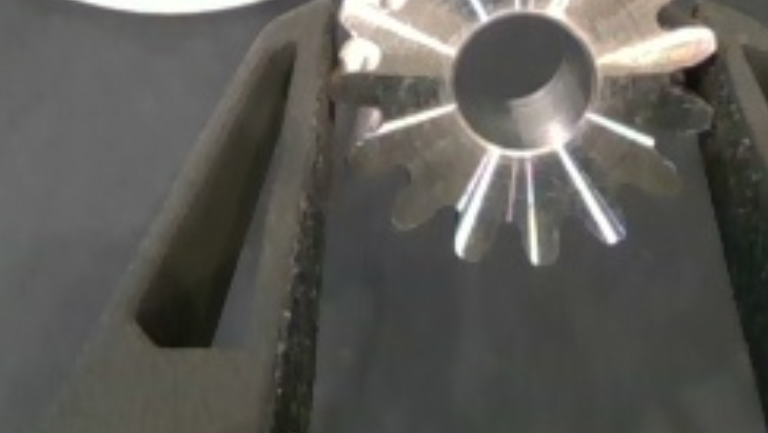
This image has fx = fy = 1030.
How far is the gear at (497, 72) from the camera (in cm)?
11.0
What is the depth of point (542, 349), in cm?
21.6
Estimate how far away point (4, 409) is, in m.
0.22
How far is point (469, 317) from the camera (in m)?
0.22
